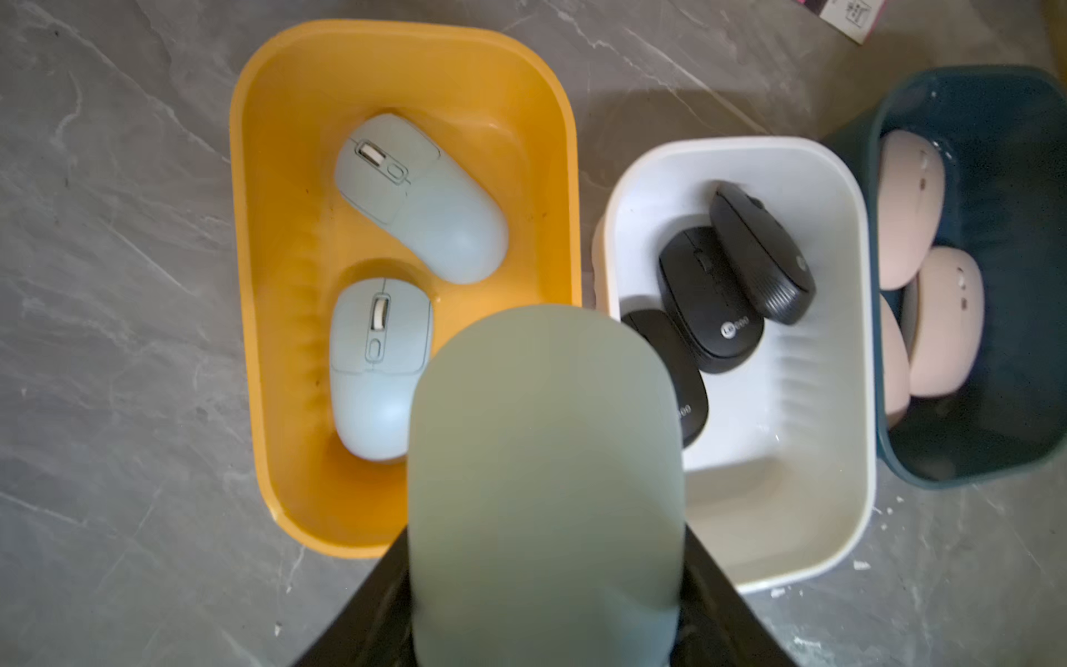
Input: To get to the black mouse @ (650, 323), must the light blue mouse @ (402, 182) move right or left in the picture?
Output: Right
Input: Taking the black mouse @ (650, 323) as the fixed target, in which direction, right or left, must the yellow box @ (461, 79) travel within the frame?
Output: Right
Input: In this gripper camera view, is the light blue mouse @ (402, 182) narrow enough to fit between fingers that open to 33 mm?
Output: No
Input: quick one: in the image, would the black mouse @ (650, 323) go down or up to get to the light blue mouse @ (402, 182)?
Output: Up
Input: What vertical direction in the picture is the black mouse @ (650, 323) from the yellow box @ (461, 79), up or down?
Output: Down
